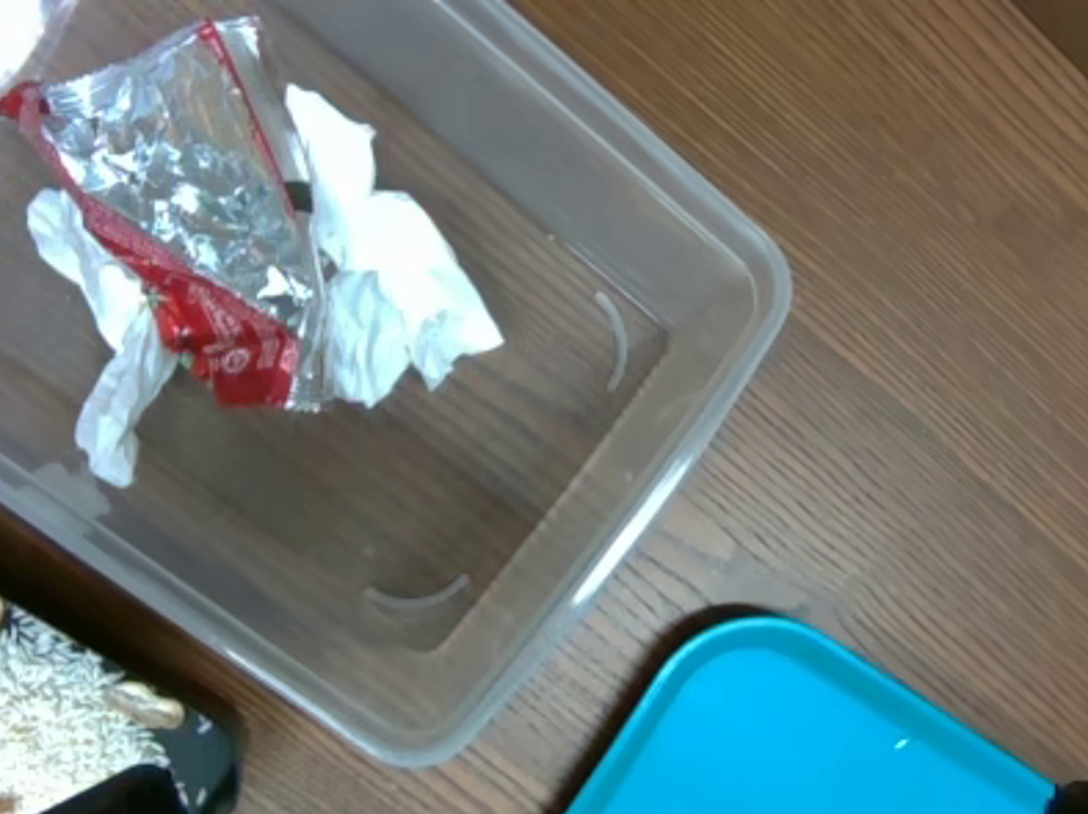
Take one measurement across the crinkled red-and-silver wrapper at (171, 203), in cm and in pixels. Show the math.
Physical size ≈ 10.8 cm
Edge pixels: (122, 61), (242, 405)
Size in pixels = sqrt((242 - 122)^2 + (405 - 61)^2) = 364 px
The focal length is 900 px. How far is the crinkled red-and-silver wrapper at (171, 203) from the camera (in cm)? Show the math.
Depth = focal length * physical size / size in pixels = 900 * 10.8 / 364 = 26.7 cm
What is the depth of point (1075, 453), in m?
0.388
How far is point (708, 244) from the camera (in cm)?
26.3
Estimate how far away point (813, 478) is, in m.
0.368
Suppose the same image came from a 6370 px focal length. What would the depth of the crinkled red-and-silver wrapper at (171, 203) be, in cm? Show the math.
Depth = focal length * physical size / size in pixels = 6370 * 10.8 / 364 = 189.0 cm
